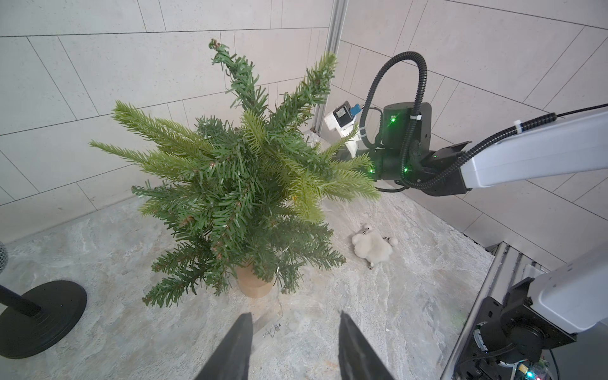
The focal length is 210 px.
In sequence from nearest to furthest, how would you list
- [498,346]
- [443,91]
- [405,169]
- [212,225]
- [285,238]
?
1. [212,225]
2. [285,238]
3. [405,169]
4. [498,346]
5. [443,91]

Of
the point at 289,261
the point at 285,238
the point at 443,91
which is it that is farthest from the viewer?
the point at 443,91

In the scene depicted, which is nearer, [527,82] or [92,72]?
[92,72]

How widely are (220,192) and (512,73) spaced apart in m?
0.667

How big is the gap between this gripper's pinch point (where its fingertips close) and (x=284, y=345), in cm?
34.1

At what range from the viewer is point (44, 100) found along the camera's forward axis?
1.300 ft

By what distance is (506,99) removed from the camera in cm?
49.3

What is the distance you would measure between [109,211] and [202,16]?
47.3 cm

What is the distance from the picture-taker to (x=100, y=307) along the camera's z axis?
379 millimetres

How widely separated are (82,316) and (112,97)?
1.334 feet

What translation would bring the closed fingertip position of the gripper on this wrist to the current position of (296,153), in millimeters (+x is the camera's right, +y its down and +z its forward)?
(0, -91, 106)

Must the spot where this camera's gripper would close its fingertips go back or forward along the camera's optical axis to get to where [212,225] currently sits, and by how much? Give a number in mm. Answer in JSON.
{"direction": "forward", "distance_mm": 117}

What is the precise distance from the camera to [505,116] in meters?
0.505

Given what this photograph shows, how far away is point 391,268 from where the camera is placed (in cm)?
50.6

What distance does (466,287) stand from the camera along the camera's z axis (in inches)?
19.67

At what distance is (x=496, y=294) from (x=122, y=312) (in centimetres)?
78.3

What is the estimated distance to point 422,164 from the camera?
325 mm

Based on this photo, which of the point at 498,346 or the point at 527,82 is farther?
the point at 527,82

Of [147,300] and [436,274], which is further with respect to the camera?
[436,274]

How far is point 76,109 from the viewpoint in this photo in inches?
16.87

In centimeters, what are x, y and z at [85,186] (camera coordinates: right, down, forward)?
(-49.0, -2.9, 49.5)

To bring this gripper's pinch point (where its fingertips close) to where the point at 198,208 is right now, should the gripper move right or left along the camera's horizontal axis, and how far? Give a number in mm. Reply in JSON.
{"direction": "left", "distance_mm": 96}

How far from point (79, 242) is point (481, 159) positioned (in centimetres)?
74.0

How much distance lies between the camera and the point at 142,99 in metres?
0.491

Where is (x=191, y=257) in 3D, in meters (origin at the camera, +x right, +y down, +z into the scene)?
(-0.123, 0.065, 0.252)

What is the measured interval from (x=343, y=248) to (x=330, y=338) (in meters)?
0.191

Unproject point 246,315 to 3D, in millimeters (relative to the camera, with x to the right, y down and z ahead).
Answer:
(-21, 47, 93)
